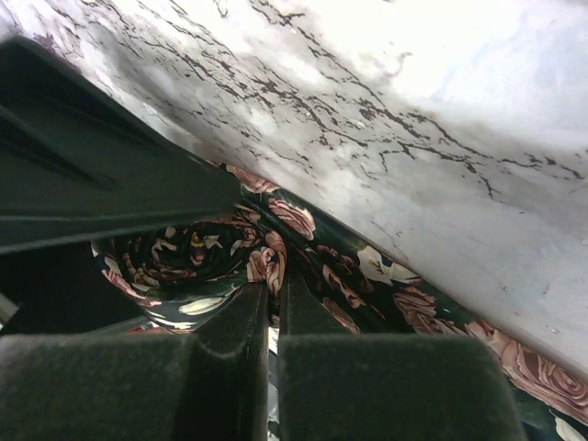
what's the real distance the spot at pixel (x=493, y=130) to the spot at pixel (x=55, y=22)
Reply in plain English. The distance separating the spot at pixel (x=493, y=130) and the spot at pixel (x=55, y=22) is roughly 15.4 centimetres.
what's the real distance the spot at pixel (x=216, y=378) to the spot at pixel (x=565, y=41)
Reply in plain English. The distance separating the spot at pixel (x=216, y=378) and the spot at pixel (x=565, y=41) is roughly 6.5 centimetres.
what's the real distance the spot at pixel (x=424, y=83) to the spot at pixel (x=350, y=281)
Reply in plain English. The distance separating the spot at pixel (x=424, y=83) and the spot at pixel (x=350, y=281) is roughly 7.1 centimetres.
What's the depth to the spot at pixel (x=493, y=130)? Reply in plain English. The estimated depth of the spot at pixel (x=493, y=130) from the camera is 6.4 centimetres.
Which one is more distant from the lens: the spot at pixel (x=350, y=281) or the spot at pixel (x=424, y=83)? Reply in plain English. Given the spot at pixel (x=350, y=281) and the spot at pixel (x=424, y=83), the farther one from the lens is the spot at pixel (x=350, y=281).
How far is the spot at pixel (x=55, y=22) from me, looking through this camera? Reply in plain English. As far as I can tell, the spot at pixel (x=55, y=22) is 13.3 centimetres from the camera.
I need to know: is the spot at pixel (x=216, y=378) over 3 centimetres from the camera? (Y/N) Y
Depth ordering question: the spot at pixel (x=565, y=41) in front of the spot at pixel (x=238, y=338) relative to the camera? (Y/N) Y
